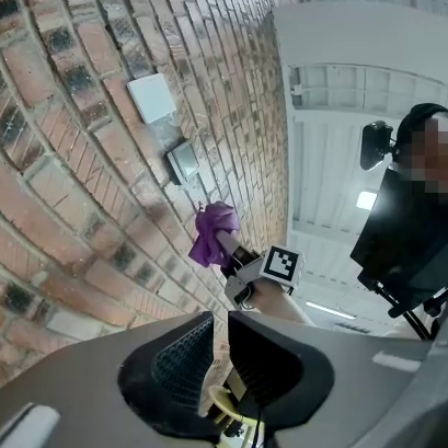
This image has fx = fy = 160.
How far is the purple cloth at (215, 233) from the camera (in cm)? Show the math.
Actual size ≈ 14.2 cm
Edge pixels: (210, 263), (221, 201)
Size in the image = √((221 − 210)² + (263 − 201)²) = 63 px
Distance = focal length × actual size ÷ size in the image = 160 × 14.2 ÷ 63 = 36.1 cm
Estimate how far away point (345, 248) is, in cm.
194.8
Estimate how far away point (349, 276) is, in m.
2.243
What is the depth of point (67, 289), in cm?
22.8
